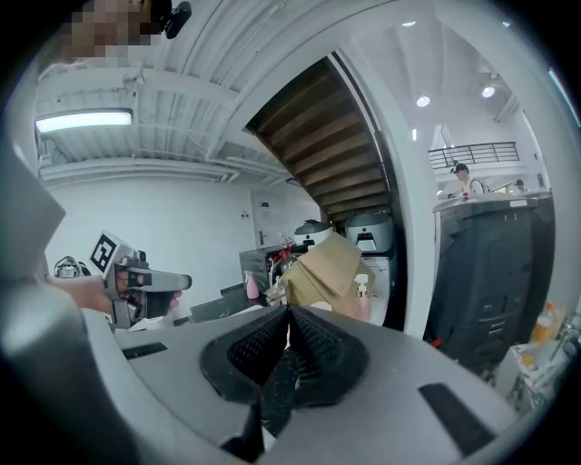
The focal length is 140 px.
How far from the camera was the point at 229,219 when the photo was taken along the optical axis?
101.90 inches

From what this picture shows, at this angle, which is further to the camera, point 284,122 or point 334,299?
point 284,122

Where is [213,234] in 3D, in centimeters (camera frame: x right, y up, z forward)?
(-145.2, -1.8, 233.8)

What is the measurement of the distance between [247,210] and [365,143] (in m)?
2.498

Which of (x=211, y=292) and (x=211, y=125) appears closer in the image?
(x=211, y=125)

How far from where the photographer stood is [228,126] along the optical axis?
1319 mm

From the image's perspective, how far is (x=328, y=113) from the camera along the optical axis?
1197 millimetres

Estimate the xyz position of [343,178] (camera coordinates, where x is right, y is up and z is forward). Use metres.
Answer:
(0.825, 0.888, 2.031)

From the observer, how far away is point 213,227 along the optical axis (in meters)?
2.345

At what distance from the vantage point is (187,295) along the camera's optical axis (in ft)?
6.009

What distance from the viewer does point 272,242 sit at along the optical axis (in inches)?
131.65

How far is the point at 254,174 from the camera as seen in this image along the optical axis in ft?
10.247

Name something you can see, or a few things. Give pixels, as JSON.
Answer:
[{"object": "clear pump bottle", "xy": [362, 295]}]

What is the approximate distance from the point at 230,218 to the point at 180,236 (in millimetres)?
997

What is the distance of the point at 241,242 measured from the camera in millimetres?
2723

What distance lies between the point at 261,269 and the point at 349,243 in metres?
0.750

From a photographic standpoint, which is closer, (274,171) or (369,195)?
(369,195)

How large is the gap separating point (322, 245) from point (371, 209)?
6.536 ft
